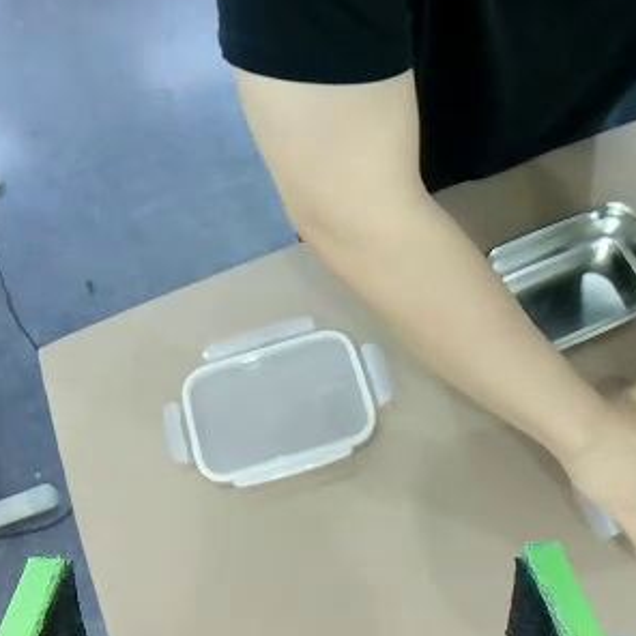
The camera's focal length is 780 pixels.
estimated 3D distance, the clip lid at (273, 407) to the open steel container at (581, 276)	36.4 cm
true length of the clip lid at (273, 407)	23.5 cm
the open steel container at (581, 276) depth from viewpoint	81.4 cm
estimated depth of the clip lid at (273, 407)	79.6 cm
